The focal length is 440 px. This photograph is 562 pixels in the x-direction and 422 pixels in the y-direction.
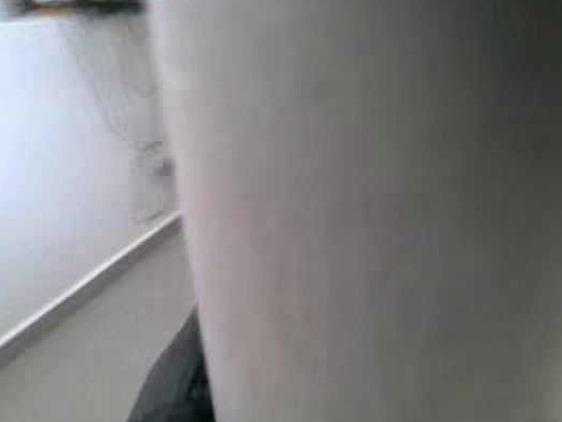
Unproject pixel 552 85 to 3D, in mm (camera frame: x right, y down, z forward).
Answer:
(24, -11, 37)

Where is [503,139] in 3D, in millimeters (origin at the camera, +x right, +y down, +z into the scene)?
(20, -6, 39)

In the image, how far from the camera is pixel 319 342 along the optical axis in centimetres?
5.0

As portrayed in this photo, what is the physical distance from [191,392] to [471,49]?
0.056 meters

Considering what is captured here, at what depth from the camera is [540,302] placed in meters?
0.046

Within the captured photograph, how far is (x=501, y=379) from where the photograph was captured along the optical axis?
0.165 feet

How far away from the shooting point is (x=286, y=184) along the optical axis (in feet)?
0.142

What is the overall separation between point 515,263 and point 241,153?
0.098ft

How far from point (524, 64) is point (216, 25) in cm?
2.7

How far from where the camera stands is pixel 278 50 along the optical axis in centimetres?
3.8

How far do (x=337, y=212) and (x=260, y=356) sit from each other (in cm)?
2.2

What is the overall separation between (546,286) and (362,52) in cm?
3.1

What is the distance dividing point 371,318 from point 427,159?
1.8 cm

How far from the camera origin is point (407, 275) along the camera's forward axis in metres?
0.045

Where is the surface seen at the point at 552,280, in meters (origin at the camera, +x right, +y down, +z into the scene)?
(0.028, 0.007, 0.044)

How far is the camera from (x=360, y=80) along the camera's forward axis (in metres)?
0.038

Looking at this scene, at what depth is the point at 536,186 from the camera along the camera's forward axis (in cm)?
4.0

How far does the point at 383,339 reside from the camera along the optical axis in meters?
0.048
